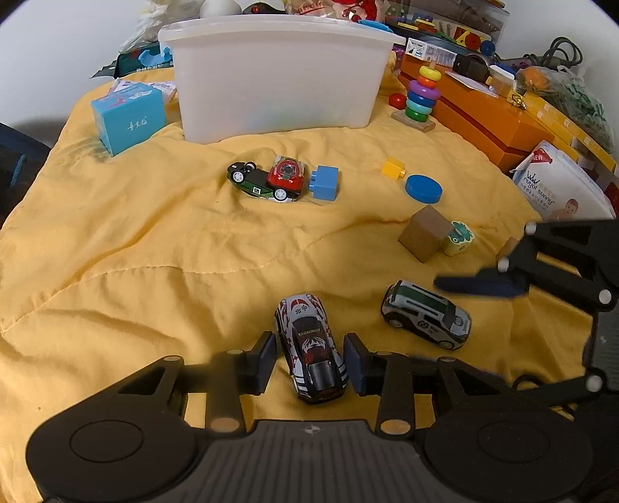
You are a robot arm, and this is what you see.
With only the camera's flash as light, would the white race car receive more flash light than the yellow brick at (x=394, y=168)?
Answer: yes
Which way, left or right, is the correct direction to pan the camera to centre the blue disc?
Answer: right
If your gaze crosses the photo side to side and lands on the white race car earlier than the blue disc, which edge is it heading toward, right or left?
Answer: right
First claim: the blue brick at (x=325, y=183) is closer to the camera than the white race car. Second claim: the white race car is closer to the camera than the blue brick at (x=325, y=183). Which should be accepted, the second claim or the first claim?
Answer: the second claim
